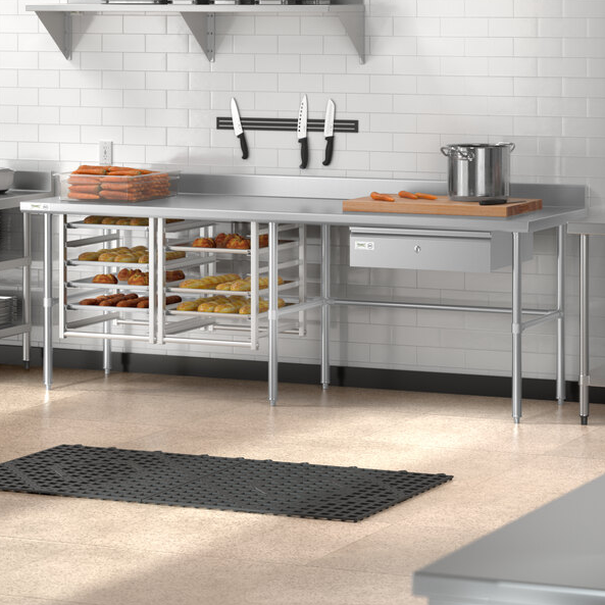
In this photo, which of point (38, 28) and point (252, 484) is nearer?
point (252, 484)

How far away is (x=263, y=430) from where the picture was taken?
326 inches

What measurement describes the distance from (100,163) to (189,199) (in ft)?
2.69

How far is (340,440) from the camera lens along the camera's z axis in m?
7.99

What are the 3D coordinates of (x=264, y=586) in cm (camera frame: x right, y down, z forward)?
(-10, 78, 532)

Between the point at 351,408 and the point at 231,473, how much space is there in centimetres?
186

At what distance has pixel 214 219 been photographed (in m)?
8.77

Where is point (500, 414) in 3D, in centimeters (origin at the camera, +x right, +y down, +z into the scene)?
(90, 51, 875)

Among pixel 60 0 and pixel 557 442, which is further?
pixel 60 0

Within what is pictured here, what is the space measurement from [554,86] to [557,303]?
39.8 inches

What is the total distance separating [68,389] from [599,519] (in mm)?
7471

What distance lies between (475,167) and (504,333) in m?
1.14

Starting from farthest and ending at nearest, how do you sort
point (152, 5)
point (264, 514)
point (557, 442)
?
point (152, 5) → point (557, 442) → point (264, 514)

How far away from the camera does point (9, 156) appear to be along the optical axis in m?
10.4

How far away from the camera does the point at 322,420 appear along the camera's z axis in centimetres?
855

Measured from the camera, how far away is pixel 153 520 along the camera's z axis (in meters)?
6.30

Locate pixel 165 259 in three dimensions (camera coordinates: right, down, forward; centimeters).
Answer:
(-64, -20, 906)

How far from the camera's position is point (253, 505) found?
6.56m

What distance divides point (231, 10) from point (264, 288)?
1340 mm

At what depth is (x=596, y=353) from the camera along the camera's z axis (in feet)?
28.8

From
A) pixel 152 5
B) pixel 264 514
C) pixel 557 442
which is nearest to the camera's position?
pixel 264 514

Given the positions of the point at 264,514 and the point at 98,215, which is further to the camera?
the point at 98,215

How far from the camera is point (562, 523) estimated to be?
229 centimetres
